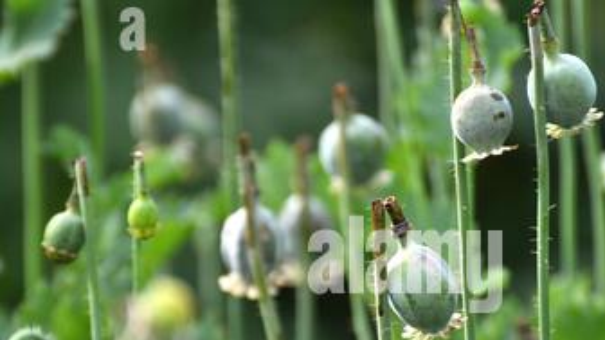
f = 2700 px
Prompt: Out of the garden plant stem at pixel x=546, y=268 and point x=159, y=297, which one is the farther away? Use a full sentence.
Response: Looking at the garden plant stem at pixel x=546, y=268 and point x=159, y=297, the one further back is the garden plant stem at pixel x=546, y=268.

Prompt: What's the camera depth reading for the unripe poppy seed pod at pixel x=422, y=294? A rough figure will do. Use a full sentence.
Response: From the lens, the unripe poppy seed pod at pixel x=422, y=294 is about 113cm away.

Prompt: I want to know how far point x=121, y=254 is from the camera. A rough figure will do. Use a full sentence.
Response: Point x=121, y=254 is at a depth of 171cm.

